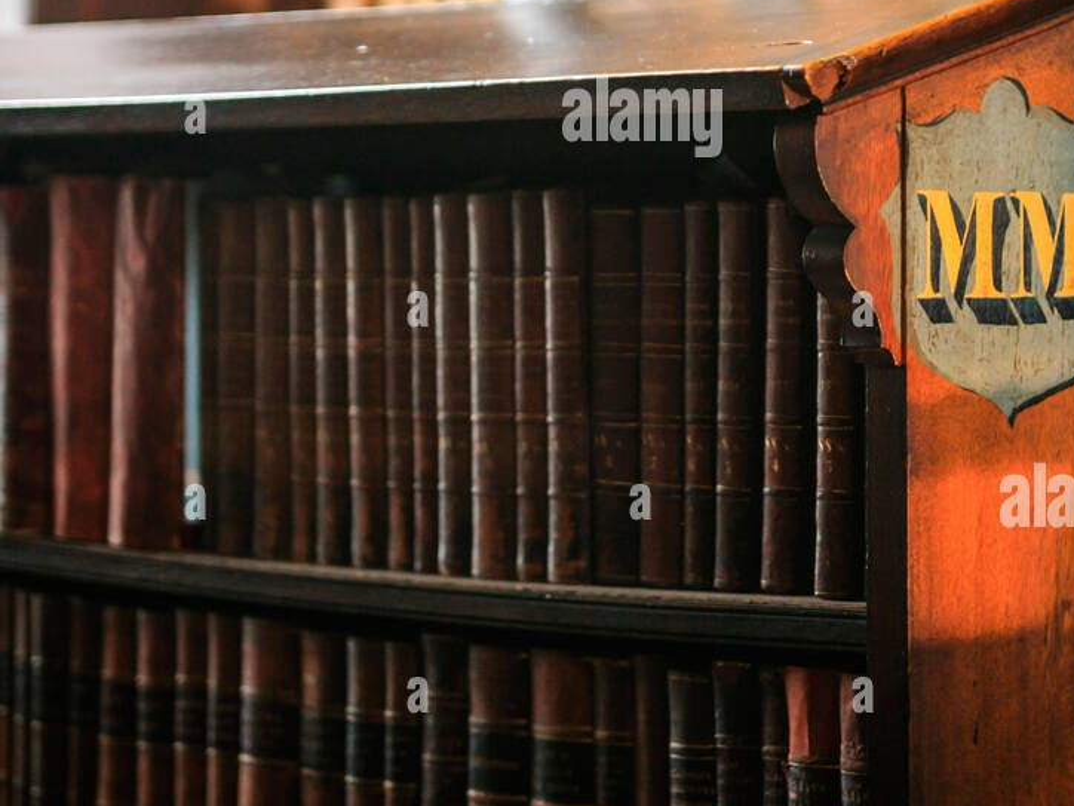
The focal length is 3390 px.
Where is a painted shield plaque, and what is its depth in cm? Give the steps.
Location: (1007, 245)
Endpoints: (999, 80), (1010, 419)
Span in the image = √((1010 − 999)² + (419 − 80)²) = 339 px
True span ≈ 18.8 cm
Depth = focal length × true span ÷ span in the image = 3390 × 18.8 ÷ 339 = 188.0 cm
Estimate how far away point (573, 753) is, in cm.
201.0
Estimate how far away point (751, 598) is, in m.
1.903
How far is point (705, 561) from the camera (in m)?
1.950
